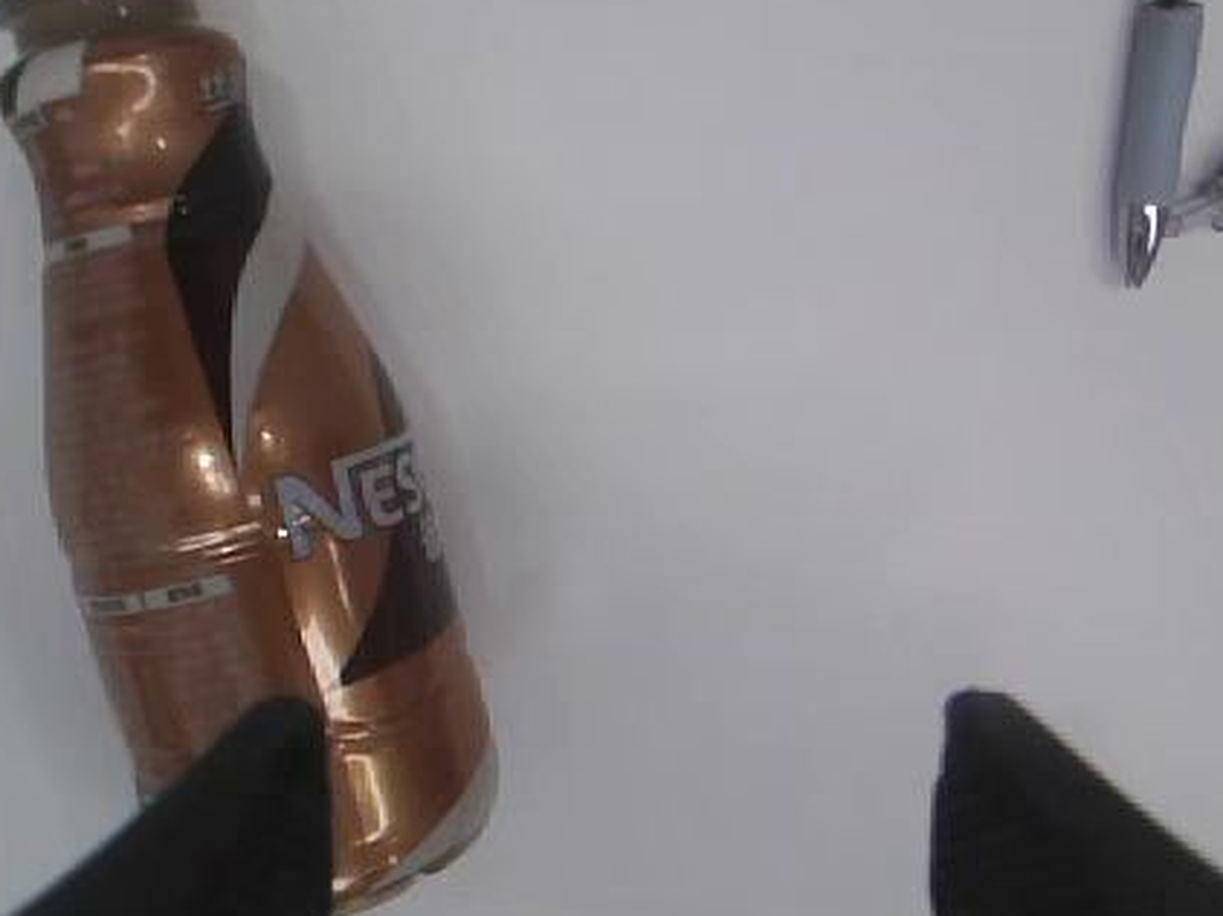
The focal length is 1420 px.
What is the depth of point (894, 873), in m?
0.301
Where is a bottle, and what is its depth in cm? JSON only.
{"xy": [244, 514], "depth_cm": 20.9}
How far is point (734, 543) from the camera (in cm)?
28.4
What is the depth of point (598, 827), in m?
0.286
